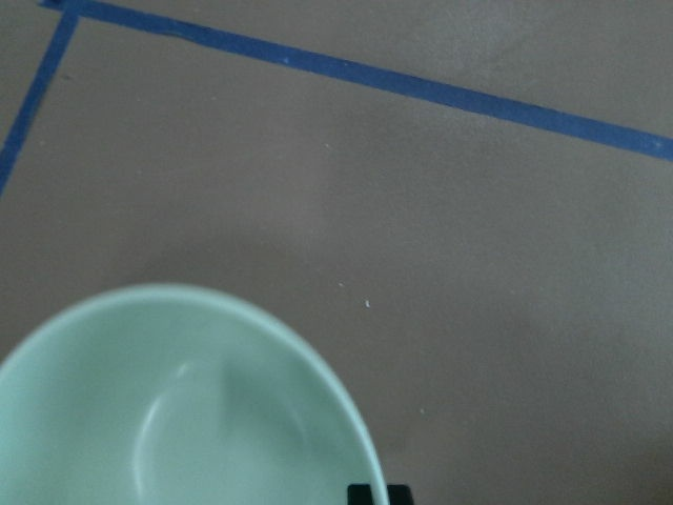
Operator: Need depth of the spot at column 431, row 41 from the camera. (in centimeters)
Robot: 22.6 centimeters
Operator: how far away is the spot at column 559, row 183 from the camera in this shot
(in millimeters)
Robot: 210 millimeters
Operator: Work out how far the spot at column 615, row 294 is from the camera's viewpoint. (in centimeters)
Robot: 20.0 centimeters
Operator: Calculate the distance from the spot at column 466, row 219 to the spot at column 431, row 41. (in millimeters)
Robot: 86 millimeters
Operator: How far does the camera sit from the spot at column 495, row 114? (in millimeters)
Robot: 217 millimeters
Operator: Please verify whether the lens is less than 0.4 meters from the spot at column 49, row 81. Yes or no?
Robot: yes
